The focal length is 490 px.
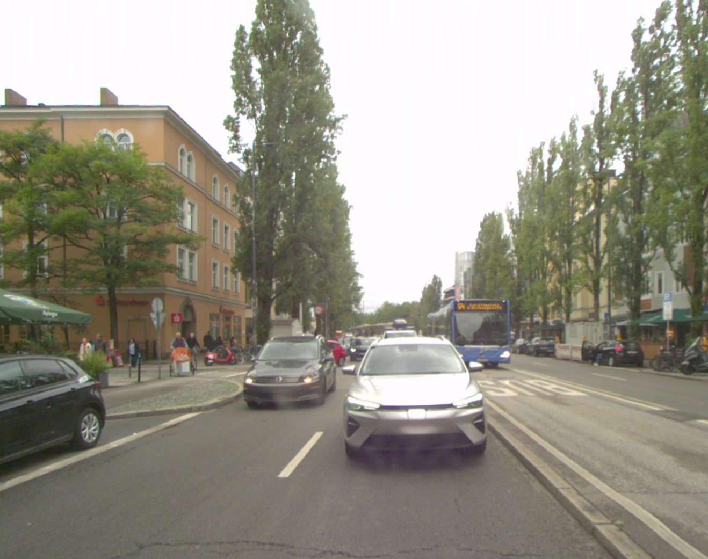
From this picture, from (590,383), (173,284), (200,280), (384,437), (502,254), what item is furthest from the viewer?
(502,254)

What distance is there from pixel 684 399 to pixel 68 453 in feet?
43.4

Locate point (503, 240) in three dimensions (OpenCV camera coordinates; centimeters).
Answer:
(2422, -613, 7800)

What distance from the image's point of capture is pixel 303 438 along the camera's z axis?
8.09 meters

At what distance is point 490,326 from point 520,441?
15489 mm

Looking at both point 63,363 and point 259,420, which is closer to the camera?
point 259,420

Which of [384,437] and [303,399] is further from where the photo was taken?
[303,399]

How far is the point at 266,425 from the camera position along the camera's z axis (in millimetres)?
9455

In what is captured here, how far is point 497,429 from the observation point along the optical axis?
24.7 feet

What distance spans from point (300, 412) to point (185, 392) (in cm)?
541

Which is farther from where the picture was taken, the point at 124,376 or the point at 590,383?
the point at 124,376

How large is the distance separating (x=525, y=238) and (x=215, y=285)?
37.3m

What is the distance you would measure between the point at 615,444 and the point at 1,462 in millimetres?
7533

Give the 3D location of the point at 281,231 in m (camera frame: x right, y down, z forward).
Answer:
(-4.79, -3.14, 34.87)

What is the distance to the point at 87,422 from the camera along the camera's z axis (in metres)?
7.28

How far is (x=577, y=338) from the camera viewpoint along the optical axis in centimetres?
3037

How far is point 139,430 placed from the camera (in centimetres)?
942

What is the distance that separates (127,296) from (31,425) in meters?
30.4

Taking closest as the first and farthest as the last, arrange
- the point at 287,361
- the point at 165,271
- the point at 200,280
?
the point at 287,361
the point at 165,271
the point at 200,280

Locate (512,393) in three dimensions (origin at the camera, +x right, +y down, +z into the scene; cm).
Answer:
(405, 290, 1186)

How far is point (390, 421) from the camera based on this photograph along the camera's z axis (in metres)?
5.06

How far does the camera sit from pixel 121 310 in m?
34.4

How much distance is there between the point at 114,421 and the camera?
1003cm
